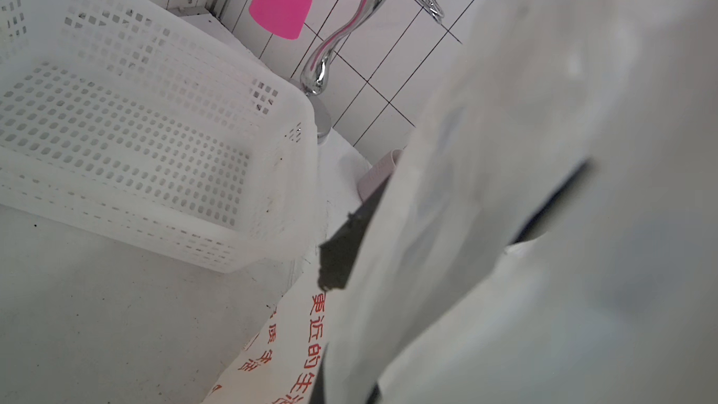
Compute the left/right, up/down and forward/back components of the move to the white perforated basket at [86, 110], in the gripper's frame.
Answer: 27.4 centimetres to the left / 4.9 centimetres down / 30.6 centimetres forward
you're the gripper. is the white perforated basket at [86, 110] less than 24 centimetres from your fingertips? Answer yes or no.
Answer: No
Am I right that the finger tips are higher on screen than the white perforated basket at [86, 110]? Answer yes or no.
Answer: No
